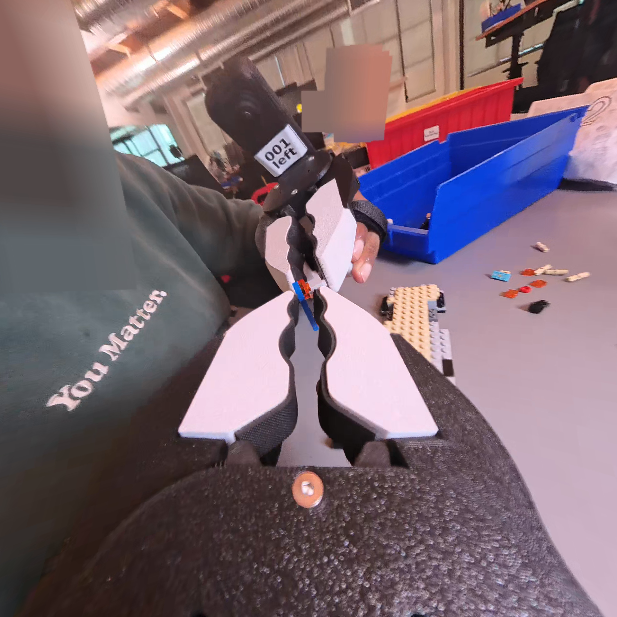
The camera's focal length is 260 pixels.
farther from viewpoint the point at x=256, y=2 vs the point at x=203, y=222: point at x=256, y=2
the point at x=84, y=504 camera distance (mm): 164
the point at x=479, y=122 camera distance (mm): 741
